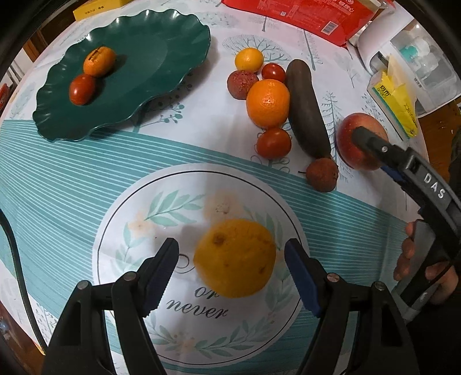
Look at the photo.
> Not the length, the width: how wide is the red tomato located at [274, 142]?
To fit around the red tomato located at [274, 142], the fingers should spread 0.030 m.
